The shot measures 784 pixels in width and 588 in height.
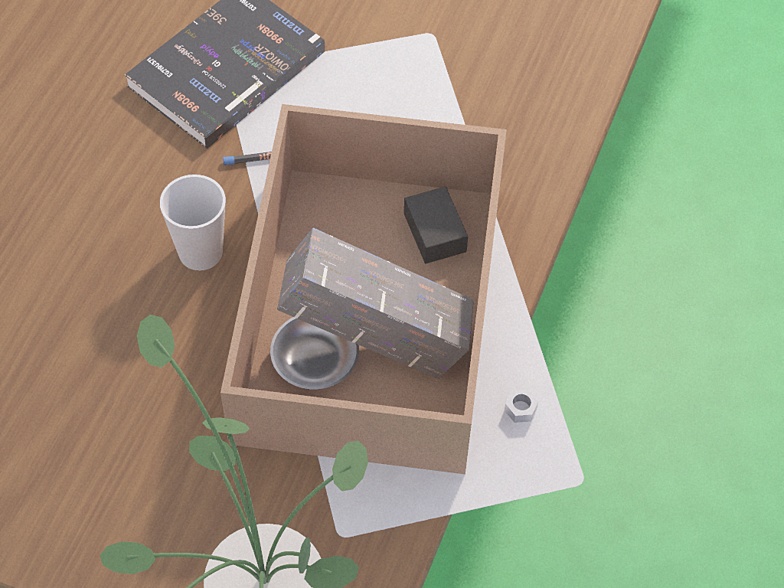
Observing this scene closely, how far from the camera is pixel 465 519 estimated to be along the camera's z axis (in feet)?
8.126

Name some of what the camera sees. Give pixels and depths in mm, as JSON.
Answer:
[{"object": "cup", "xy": [195, 210], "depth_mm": 1883}, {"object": "bowl", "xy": [311, 355], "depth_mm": 1830}]

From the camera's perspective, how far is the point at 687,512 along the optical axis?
2.488 m

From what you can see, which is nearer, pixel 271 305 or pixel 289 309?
pixel 289 309

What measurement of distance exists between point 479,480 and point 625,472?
2.664ft

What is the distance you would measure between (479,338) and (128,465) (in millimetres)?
406

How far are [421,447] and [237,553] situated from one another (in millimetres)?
239

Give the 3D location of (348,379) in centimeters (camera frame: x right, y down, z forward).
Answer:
(-4.8, 9.5, 181.9)

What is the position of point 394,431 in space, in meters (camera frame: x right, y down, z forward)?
(0.003, 0.143, 1.698)

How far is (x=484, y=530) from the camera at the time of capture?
8.095 ft

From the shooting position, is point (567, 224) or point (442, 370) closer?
point (442, 370)

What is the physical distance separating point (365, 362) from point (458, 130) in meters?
0.286

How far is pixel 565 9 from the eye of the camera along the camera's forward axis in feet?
6.935

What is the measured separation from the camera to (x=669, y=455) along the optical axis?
253.8cm

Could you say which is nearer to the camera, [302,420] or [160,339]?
[160,339]

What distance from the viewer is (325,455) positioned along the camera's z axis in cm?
176.8

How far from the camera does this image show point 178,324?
73.13 inches

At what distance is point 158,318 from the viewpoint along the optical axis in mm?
1400
